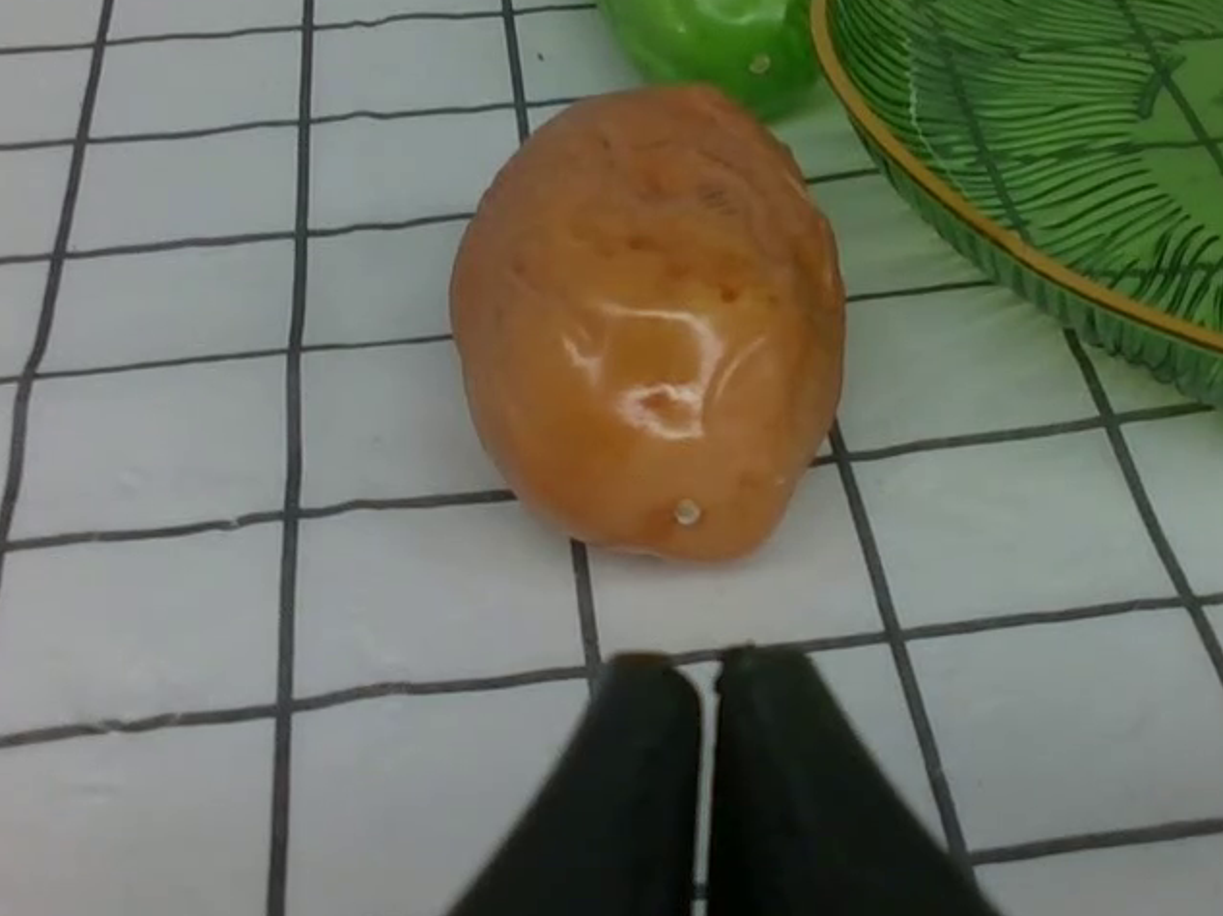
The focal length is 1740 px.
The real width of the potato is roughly 61 mm.
